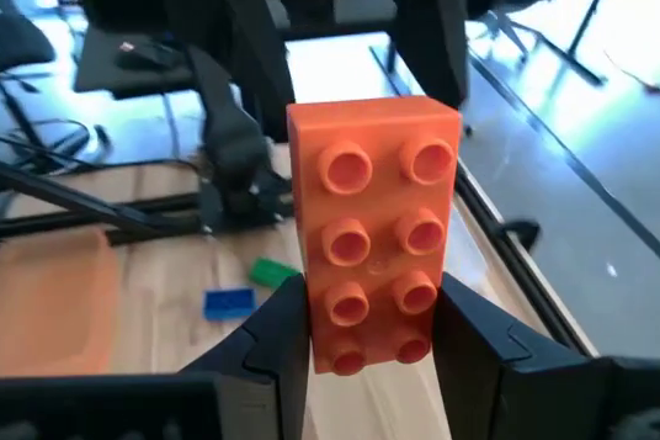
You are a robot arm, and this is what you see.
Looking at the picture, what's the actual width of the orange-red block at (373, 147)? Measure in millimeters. 30mm
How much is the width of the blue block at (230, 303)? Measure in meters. 0.038m
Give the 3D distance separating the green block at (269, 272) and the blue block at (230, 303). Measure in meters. 0.068m
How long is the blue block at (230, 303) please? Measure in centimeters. 6.6cm
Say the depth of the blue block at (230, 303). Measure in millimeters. 512mm
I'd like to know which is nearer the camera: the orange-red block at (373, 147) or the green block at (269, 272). The orange-red block
